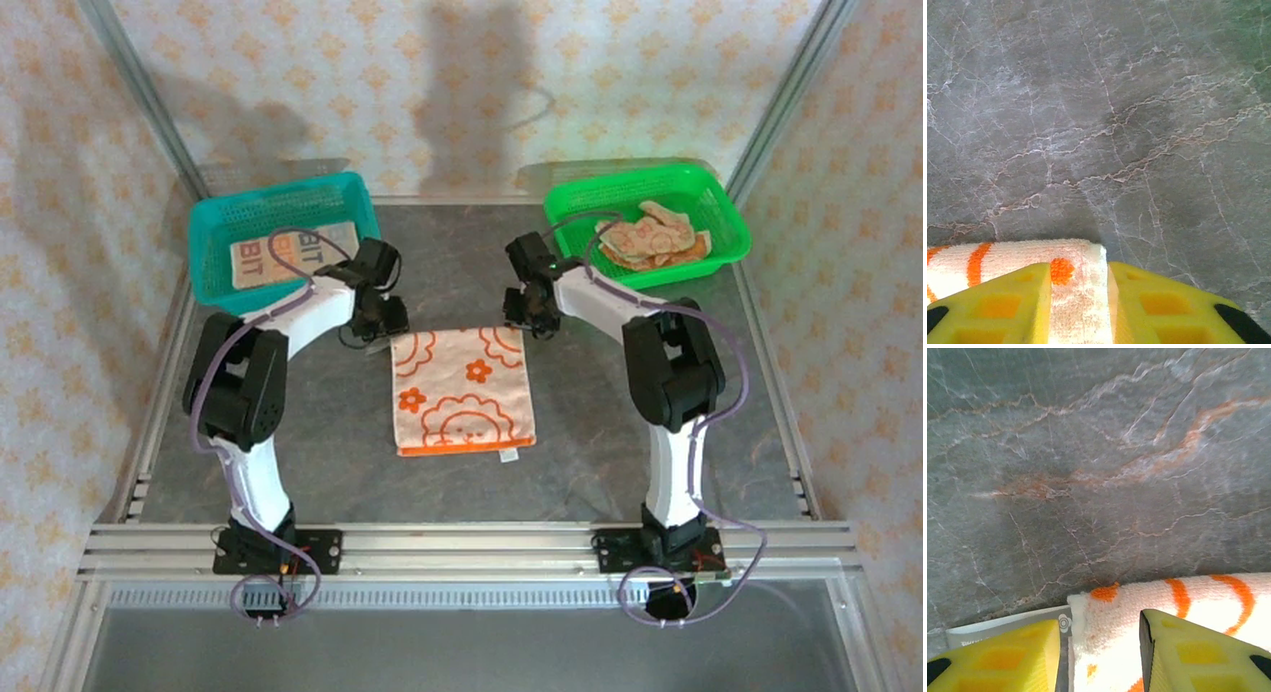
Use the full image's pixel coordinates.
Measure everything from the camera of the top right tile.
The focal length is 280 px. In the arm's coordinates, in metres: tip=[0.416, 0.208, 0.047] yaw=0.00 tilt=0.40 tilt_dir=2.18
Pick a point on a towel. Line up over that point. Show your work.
Towel: at (953, 276)
Where the gripper would land: (1090, 251)
Error right in the picture ~ -0.057 m
Error up in the picture ~ -0.013 m
Picture right, in the arm's axes = (cos(yaw), sin(yaw)) = (cos(0.00), sin(0.00)) = (1.000, 0.000)
Picture up, in the arm's axes = (-sin(yaw), cos(yaw)) = (0.000, 1.000)
Move = error right * picture right + error up * picture up = -0.057 * (1.000, 0.000) + (-0.013) * (0.000, 1.000) = (-0.057, -0.013) m
Goal = tip + move = (0.416, 0.208) + (-0.057, -0.013) = (0.359, 0.195) m
Length of the move = sqrt((-0.057)**2 + (-0.013)**2) = 0.058 m
Already lined up (within 0.02 m)? 0.058 >= 0.02, so no
